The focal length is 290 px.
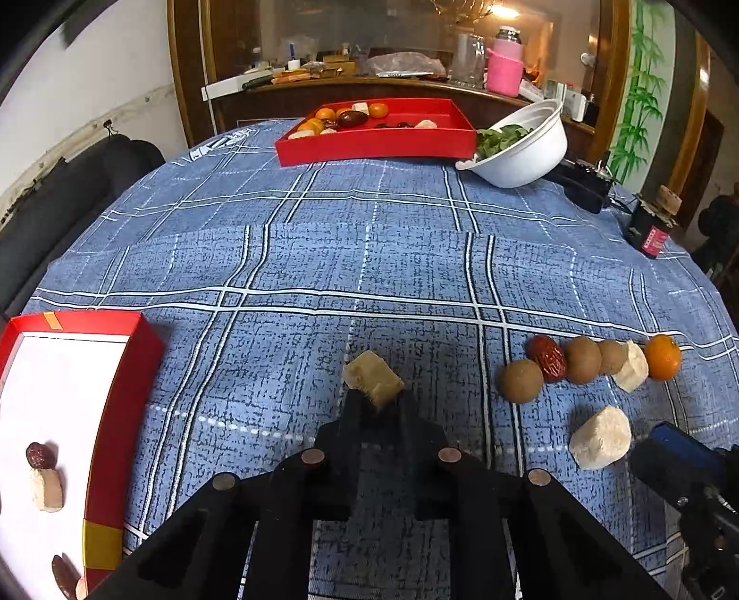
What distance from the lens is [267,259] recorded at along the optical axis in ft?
0.64

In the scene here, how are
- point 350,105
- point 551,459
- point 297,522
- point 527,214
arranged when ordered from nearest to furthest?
1. point 297,522
2. point 551,459
3. point 527,214
4. point 350,105

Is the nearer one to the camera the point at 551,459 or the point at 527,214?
the point at 551,459

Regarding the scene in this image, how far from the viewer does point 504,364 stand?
0.451ft

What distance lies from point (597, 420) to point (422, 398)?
8.3 cm

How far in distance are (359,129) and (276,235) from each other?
1.013ft

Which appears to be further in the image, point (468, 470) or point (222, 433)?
point (222, 433)

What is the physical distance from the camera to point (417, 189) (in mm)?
271

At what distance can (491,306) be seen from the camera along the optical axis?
6.50 inches

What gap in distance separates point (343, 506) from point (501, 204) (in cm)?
28.7

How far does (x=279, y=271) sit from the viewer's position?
185 mm

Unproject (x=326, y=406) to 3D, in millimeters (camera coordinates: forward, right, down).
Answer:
(123, -19, 47)

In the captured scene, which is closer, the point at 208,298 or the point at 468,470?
the point at 468,470

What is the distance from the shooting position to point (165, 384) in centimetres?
12.7

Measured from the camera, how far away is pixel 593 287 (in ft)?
0.59

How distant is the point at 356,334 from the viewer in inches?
5.91

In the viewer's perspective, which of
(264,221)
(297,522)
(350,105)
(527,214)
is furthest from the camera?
(350,105)

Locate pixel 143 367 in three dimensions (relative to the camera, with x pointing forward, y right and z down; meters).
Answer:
(0.120, -0.124, 0.033)

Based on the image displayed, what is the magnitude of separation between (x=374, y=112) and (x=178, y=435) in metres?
0.51

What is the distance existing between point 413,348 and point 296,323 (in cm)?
6.4

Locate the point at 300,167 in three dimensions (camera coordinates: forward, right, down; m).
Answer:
(0.315, -0.081, -0.160)

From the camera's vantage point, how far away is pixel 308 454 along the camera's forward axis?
2.90 inches
